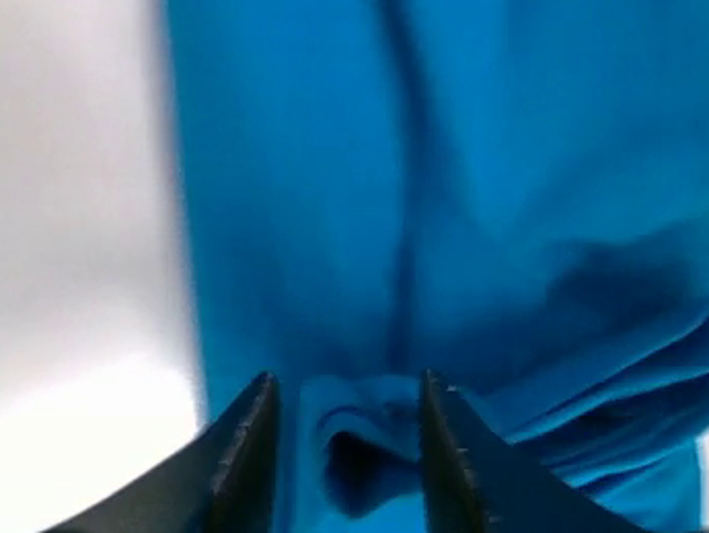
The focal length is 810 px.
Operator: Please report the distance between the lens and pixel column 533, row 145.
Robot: approximately 18.8 centimetres
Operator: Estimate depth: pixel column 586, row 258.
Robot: approximately 20.8 centimetres
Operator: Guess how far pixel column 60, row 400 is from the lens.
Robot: approximately 16.7 centimetres
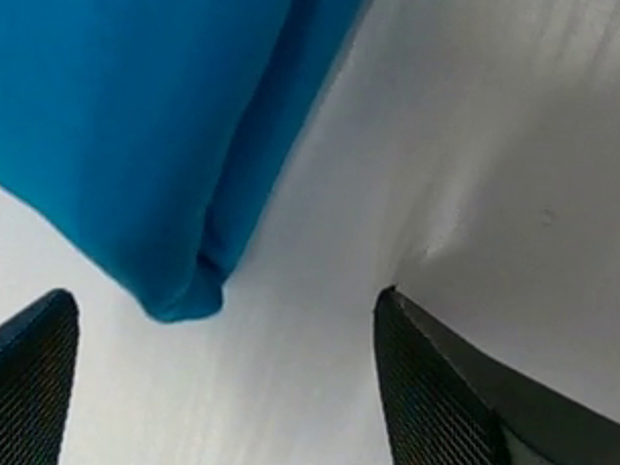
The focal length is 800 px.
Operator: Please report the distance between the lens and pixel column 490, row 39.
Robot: approximately 13.3 centimetres
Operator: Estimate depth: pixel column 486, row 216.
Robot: approximately 14.1 centimetres
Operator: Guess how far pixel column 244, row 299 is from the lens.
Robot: approximately 16.9 centimetres
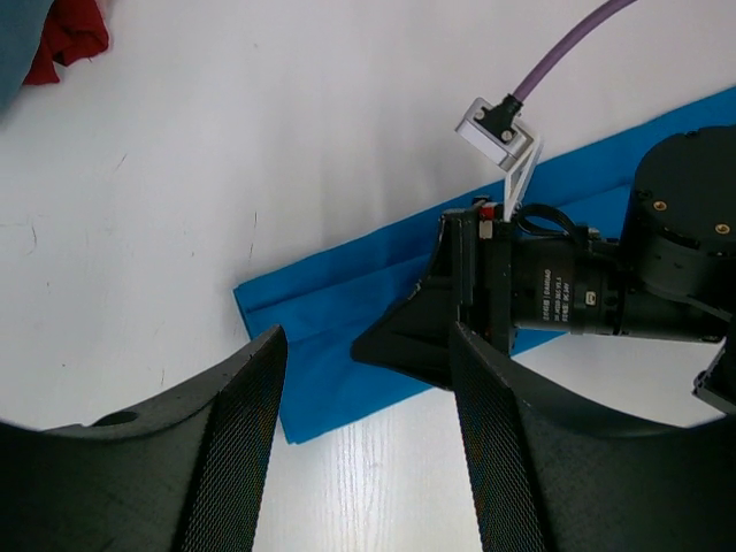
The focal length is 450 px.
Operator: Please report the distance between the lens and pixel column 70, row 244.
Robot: approximately 34.4 centimetres
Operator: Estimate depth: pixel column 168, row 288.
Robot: approximately 34.6 centimetres
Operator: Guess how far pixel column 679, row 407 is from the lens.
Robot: approximately 37.3 centimetres
